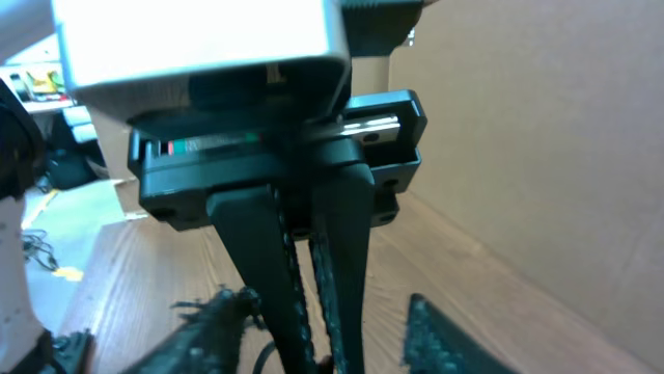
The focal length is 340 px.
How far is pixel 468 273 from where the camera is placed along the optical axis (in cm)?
64.1

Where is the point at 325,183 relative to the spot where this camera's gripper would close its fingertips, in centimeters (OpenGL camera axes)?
(-0.1, 3.5, -0.7)

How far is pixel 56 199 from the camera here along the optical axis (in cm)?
291.2

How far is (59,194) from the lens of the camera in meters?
3.019

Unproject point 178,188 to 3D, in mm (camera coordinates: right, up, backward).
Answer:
(-45, -1, -100)

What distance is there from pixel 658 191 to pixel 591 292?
0.616 ft

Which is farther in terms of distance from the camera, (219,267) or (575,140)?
(219,267)

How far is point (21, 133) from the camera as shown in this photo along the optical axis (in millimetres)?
268

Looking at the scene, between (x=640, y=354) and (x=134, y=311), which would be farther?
(x=134, y=311)

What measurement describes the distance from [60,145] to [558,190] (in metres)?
3.769

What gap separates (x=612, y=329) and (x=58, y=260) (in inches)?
106.85

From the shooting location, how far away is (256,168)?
103 mm

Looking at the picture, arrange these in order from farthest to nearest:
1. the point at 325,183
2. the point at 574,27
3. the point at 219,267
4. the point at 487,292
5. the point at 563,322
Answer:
the point at 219,267 > the point at 487,292 > the point at 563,322 > the point at 574,27 > the point at 325,183

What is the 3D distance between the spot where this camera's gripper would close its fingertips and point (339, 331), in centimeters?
0.8

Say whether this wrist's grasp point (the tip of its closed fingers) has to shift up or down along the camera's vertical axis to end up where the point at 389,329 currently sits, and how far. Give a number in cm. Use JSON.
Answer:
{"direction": "down", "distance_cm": 19.5}

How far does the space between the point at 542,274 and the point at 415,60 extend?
0.542 m

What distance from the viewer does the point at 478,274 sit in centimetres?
63.6

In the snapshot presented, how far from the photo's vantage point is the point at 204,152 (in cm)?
10.6

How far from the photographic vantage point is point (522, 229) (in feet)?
2.025

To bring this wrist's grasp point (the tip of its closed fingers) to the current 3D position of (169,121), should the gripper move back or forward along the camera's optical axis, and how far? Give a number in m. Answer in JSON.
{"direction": "back", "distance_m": 0.030}

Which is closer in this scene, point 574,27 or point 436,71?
point 574,27

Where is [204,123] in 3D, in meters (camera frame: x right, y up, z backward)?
(-0.026, 0.013, -0.071)

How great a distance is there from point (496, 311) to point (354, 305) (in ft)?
1.834

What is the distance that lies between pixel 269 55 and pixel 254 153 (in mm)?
60

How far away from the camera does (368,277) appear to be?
64.6 cm

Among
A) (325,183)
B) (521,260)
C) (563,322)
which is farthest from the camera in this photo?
(521,260)

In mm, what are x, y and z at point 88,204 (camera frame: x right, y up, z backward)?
(-2024, -158, -2806)
